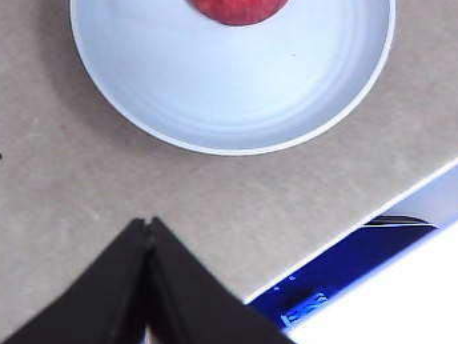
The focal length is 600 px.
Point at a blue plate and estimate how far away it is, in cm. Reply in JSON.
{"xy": [163, 50], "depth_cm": 38.5}
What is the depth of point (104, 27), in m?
0.386
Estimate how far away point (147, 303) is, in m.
0.112
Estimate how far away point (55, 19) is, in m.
0.399
